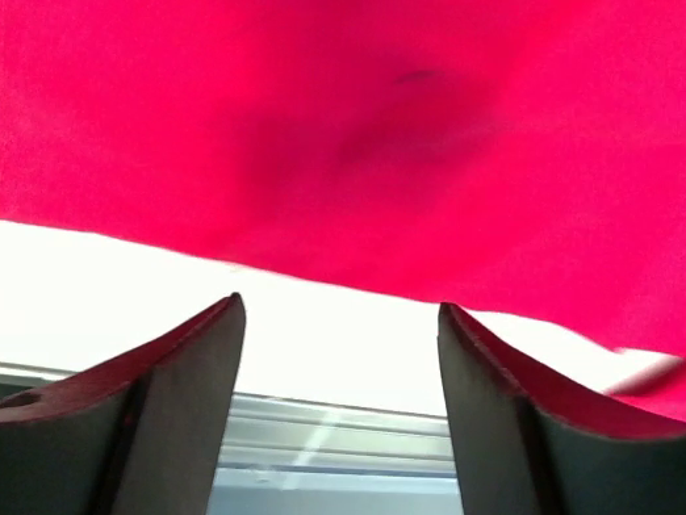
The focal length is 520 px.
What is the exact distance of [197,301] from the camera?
0.753ft

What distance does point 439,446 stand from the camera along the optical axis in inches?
14.02

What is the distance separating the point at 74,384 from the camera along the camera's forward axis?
0.086 m

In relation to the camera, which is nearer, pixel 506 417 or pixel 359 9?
pixel 506 417

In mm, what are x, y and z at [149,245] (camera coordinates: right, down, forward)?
(-76, -5, 205)

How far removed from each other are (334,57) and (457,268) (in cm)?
11.8

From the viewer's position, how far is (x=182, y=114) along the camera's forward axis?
0.563 ft

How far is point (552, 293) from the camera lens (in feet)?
0.873

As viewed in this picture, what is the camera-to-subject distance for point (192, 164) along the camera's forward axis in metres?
0.184

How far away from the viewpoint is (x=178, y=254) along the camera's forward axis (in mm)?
210

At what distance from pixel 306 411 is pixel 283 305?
0.090 meters

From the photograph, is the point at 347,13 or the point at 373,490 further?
the point at 373,490

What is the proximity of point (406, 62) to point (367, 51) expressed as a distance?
1.4 cm

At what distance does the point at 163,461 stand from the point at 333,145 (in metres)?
0.125

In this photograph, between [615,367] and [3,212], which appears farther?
[615,367]

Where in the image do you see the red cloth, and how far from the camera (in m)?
(401, 89), 0.177 m

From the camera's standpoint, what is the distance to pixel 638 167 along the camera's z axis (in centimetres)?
21.7

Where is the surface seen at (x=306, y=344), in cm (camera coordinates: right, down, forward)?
(-1.8, 4.4, 26.1)
